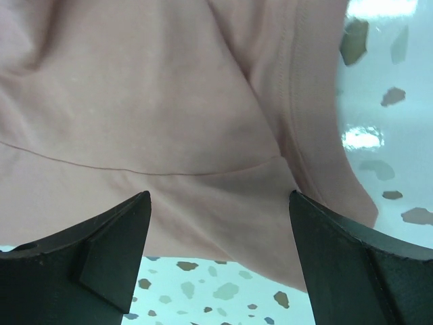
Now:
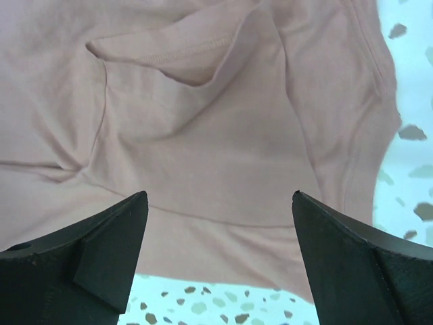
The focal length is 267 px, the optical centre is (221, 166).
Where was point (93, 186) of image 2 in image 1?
hidden
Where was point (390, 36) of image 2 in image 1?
[382, 104]
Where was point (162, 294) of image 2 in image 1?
out of view
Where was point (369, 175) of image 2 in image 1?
hidden
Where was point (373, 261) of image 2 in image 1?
on the gripper
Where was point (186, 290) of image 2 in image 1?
out of view
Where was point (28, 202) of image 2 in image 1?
hidden
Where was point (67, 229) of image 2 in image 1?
on the gripper
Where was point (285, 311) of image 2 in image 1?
out of view
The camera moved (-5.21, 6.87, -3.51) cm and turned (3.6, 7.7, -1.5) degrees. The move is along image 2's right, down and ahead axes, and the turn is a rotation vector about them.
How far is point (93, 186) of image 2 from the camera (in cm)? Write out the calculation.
In image 1: hidden, so can't triangulate
Depth ~ 25.9 cm
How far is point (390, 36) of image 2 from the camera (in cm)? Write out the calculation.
In image 1: (382, 104)
Lens distortion: small
Without the rotation = (382, 104) rotated by (-3.6, -7.7, 1.5) degrees = (336, 128)
Parallax in y = 128 - 36 = 92 px
Pixels from centre = 128 - 166 = -38 px
Depth = (focal length * move down - pixels from centre * move ahead) / parallax = (267 * 6.87 - (-38) * (-3.51)) / 92 = (1834.29 - 133.38) / 92 = 1700.91 / 92 = 18.5 cm
